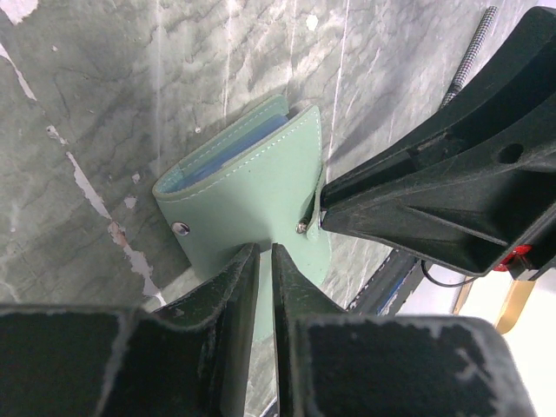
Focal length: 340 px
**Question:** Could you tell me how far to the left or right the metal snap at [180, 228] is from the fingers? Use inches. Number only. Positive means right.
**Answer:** -1.4

